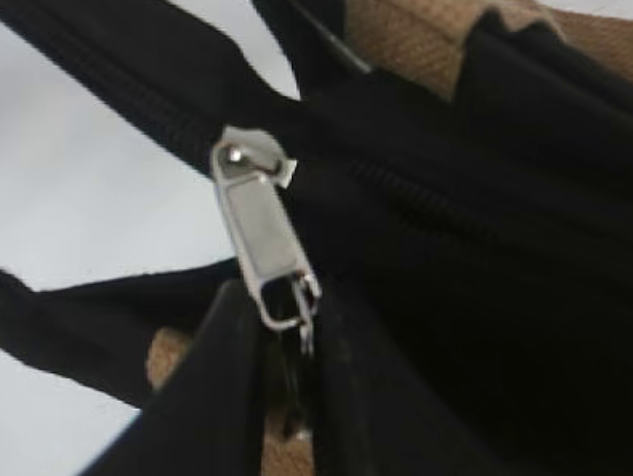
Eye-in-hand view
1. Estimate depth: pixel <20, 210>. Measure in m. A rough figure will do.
Maybe 0.38m.
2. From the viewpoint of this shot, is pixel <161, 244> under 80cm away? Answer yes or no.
Yes.
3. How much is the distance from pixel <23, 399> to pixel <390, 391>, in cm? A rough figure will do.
Approximately 31cm.
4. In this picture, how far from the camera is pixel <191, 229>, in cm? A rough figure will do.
Close to 35cm.
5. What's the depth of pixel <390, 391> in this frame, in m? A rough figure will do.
I'd estimate 0.09m.
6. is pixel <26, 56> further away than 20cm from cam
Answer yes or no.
Yes.
